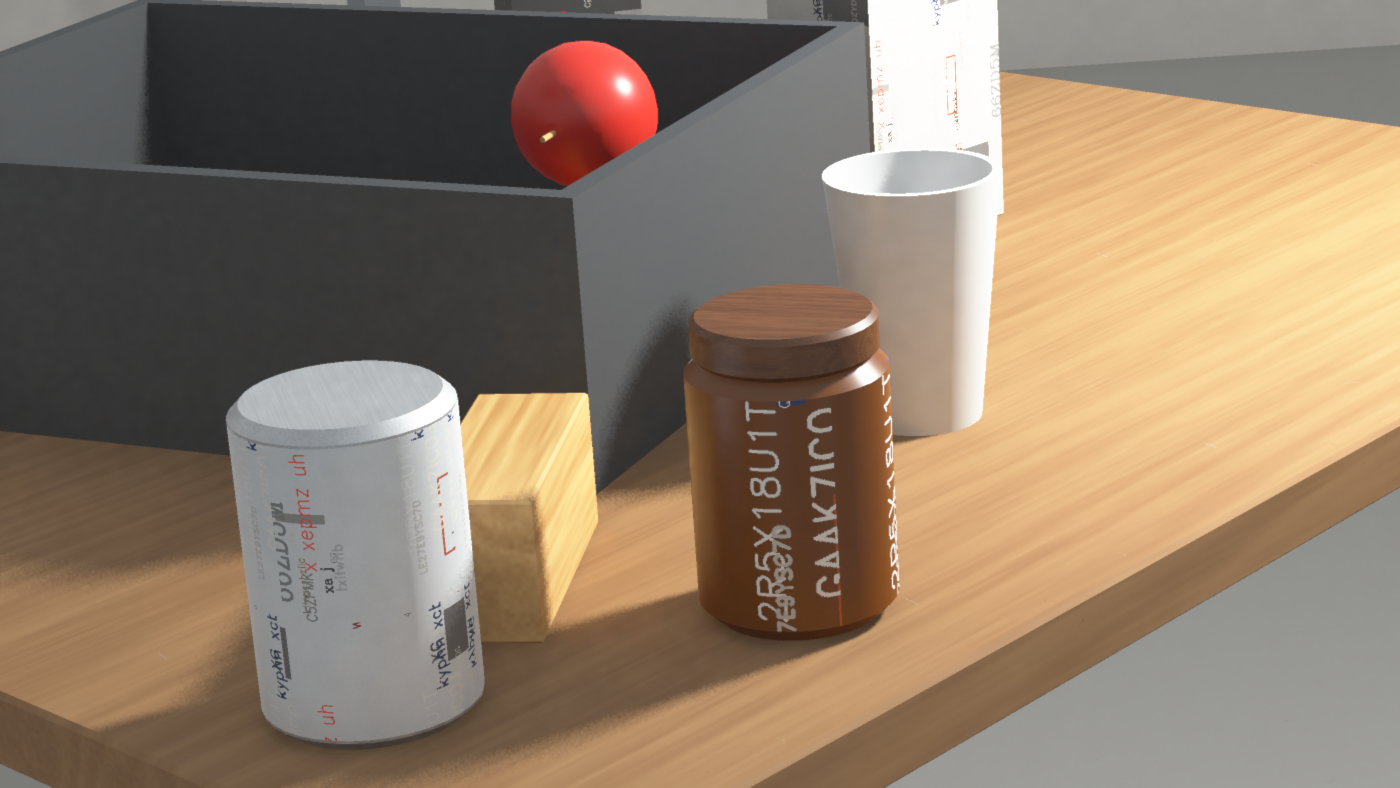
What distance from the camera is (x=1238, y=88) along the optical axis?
4.600 metres

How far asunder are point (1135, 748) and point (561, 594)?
1.514 metres

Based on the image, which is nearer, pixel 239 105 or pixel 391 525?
pixel 391 525

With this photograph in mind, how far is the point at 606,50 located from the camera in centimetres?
128.5

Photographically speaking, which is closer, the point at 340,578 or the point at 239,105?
the point at 340,578

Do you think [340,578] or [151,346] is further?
[151,346]

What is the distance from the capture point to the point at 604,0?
5.374 feet

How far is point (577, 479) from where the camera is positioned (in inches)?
43.27

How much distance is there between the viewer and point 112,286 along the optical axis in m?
1.234

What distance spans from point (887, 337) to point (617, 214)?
120mm

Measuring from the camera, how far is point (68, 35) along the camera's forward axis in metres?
1.478

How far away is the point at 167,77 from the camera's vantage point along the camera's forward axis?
1546 mm

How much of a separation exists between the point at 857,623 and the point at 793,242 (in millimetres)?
337

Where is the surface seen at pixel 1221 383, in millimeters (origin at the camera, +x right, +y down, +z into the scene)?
(216, -4, 1243)

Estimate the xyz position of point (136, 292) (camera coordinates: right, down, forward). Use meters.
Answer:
(-0.231, -0.042, 1.230)

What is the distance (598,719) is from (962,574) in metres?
0.163

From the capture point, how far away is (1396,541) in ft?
9.471
